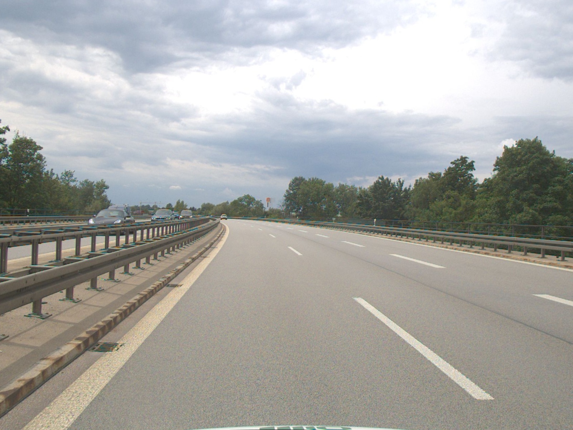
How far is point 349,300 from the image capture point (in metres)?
10.2

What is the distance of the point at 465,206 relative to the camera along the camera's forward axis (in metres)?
57.9

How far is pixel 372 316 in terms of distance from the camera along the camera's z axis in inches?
336

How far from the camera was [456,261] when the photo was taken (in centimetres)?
1906

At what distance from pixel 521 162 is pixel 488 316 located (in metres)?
47.6

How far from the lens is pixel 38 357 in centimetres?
545

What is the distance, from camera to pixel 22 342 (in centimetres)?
584

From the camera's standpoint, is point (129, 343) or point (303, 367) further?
point (129, 343)

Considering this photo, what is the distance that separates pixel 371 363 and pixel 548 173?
166 feet

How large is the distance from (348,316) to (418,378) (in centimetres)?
333

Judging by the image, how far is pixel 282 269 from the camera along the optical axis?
52.7 ft

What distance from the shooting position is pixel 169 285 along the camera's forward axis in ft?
39.7

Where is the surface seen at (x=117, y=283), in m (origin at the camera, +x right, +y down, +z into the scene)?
(-3.15, 1.22, 10.72)

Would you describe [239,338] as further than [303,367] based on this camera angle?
Yes

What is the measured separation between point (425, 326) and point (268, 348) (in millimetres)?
2461

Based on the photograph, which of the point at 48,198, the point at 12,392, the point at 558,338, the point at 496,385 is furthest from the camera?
the point at 48,198

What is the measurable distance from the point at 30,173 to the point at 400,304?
231 feet

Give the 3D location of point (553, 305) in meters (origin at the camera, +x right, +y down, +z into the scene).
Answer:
(4.46, 1.45, 9.79)

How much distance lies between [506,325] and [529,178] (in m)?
49.3

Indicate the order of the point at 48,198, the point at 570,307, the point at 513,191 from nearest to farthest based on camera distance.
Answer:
the point at 570,307 < the point at 513,191 < the point at 48,198

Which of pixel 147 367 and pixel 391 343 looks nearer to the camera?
pixel 147 367

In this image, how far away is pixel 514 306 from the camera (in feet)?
31.9

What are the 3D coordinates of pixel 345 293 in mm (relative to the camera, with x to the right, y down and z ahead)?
(1126, 1433, 11140)
